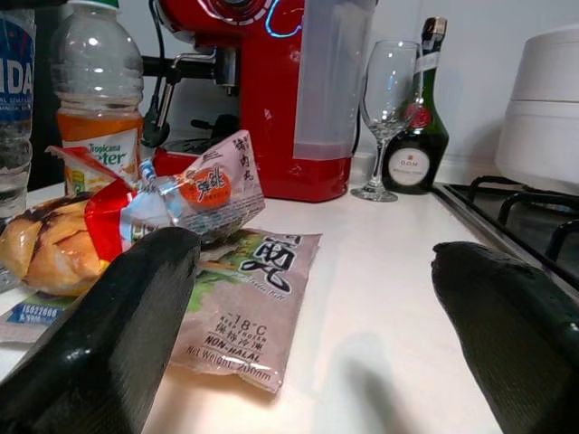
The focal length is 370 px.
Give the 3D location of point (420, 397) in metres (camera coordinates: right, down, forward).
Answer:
(0.056, 0.079, 0.156)

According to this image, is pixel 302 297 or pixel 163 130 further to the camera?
pixel 163 130

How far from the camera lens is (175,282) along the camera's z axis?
0.271ft

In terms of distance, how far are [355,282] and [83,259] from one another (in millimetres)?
170

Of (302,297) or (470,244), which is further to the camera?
(302,297)

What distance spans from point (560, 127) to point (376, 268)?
279 mm

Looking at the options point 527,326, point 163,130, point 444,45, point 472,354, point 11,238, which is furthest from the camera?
point 444,45

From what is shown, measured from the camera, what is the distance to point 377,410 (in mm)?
148

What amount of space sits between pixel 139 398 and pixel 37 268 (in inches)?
4.32

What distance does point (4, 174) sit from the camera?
0.198 meters

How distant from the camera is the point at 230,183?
21.6 cm

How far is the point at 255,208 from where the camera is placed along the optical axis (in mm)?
236

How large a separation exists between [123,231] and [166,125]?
35.5 centimetres

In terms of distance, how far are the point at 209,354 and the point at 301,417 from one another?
1.70 inches

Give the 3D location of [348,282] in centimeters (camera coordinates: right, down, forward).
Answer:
(4.1, 4.8, 25.2)

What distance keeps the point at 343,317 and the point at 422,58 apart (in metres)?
0.428

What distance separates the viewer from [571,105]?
1.238 ft

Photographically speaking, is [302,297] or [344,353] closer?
[344,353]

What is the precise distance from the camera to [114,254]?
0.147 m

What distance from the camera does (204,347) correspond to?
0.146 meters

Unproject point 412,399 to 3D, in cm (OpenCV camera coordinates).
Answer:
(5.2, 7.9, 15.4)

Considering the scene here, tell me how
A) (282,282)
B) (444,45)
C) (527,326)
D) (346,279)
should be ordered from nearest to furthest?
(527,326) → (282,282) → (346,279) → (444,45)

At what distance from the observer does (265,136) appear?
43.0 cm
